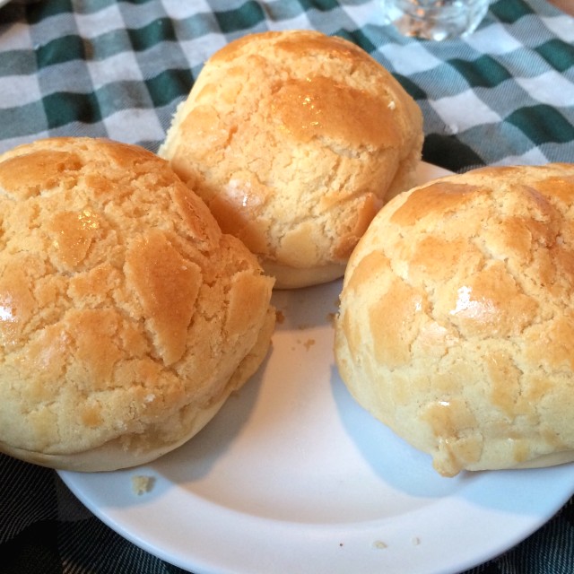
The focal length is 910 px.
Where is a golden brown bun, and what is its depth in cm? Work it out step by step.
Position in the image: (295, 147)
Opposite edges: (238, 39), (351, 251)
Apparent span = √((351 - 238)² + (251 - 39)²) = 240 px
Physical span ≈ 9.0 cm
Distance = focal length × physical span / apparent span = 910 × 9.0 / 240 = 34.1 cm
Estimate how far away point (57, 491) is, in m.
0.318
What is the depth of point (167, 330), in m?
0.289
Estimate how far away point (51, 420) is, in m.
0.282
